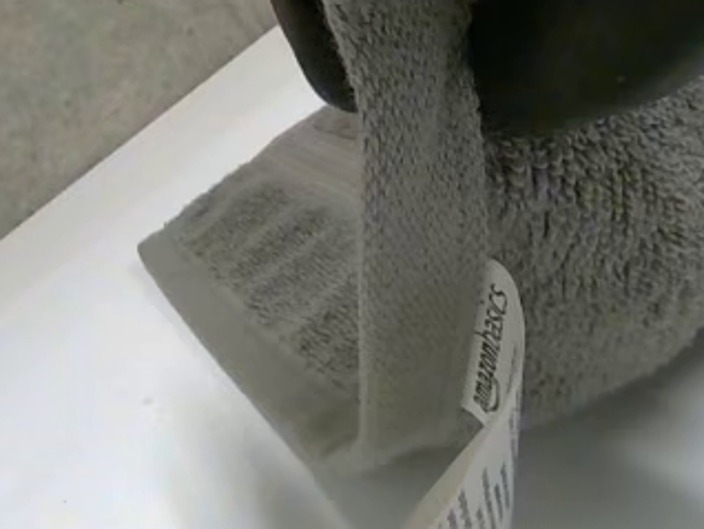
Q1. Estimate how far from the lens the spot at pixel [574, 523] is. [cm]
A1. I'd say 18.9 cm.

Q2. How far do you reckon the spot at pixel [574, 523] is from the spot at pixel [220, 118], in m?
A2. About 0.440 m apart.

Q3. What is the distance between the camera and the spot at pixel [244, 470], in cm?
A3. That's 26.0 cm.

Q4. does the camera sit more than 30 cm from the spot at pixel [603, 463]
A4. No.

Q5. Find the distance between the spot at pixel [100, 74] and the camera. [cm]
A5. Depth: 65.9 cm.

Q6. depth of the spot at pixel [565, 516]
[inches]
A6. About 7.6 in.

